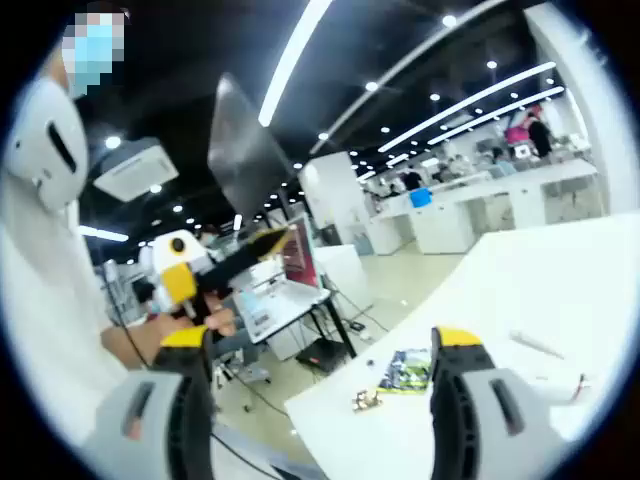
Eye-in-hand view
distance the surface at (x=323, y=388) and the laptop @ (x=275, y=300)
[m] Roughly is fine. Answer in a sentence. distance from the surface at (x=323, y=388) to the laptop @ (x=275, y=300) is roughly 0.4m
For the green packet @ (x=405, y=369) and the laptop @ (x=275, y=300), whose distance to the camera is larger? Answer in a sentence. Seen from the camera, of the green packet @ (x=405, y=369) and the laptop @ (x=275, y=300) the further one is the laptop.
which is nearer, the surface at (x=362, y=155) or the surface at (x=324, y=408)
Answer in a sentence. When the surface at (x=362, y=155) and the surface at (x=324, y=408) are compared by distance to the camera, the closer is the surface at (x=324, y=408).
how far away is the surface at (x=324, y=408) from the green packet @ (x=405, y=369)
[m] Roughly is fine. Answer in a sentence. The real-world distance between the green packet @ (x=405, y=369) and the surface at (x=324, y=408) is approximately 0.2m.
